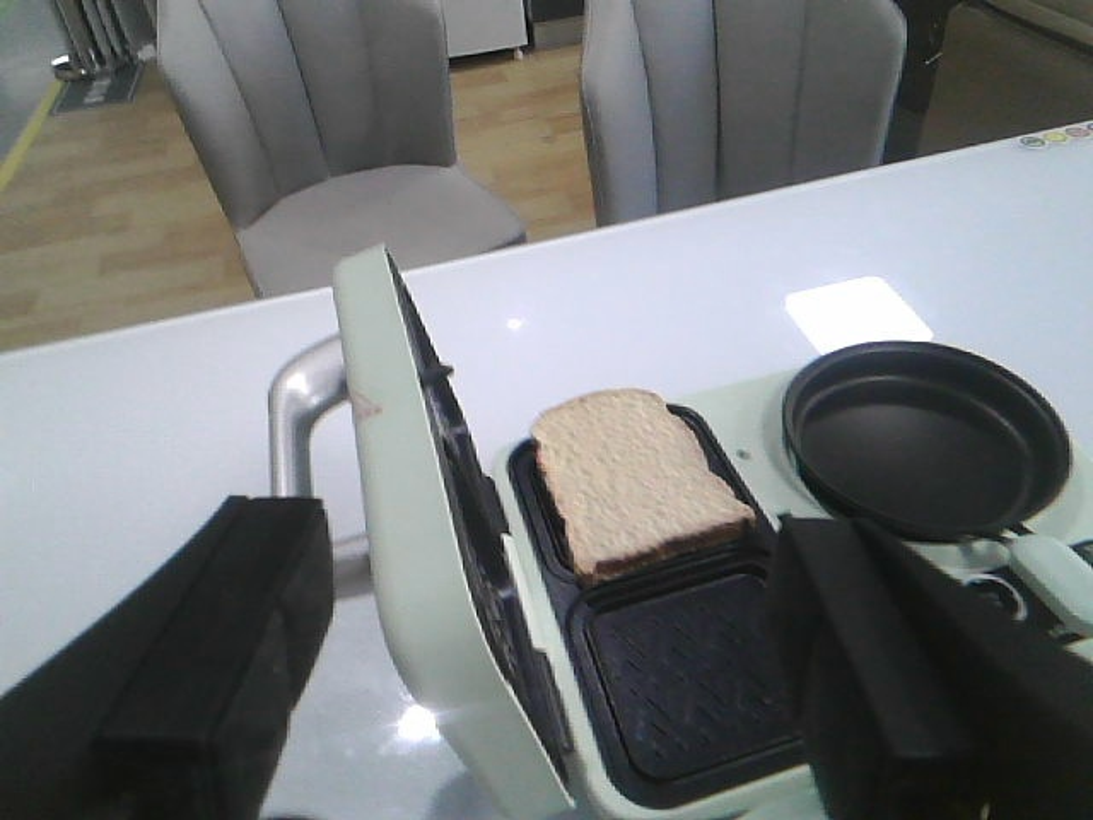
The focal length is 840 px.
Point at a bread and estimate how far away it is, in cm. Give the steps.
Position in the image: (636, 491)
Opposite edges: (556, 501), (702, 452)
Size in pixels = √((702 - 556)² + (501 - 452)²) = 154 px
Physical size ≈ 9.6 cm
Depth = focal length × physical size / size in pixels = 840 × 9.6 / 154 = 52.4 cm
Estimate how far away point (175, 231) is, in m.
2.513
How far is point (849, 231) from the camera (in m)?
0.824
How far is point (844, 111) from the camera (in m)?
1.270
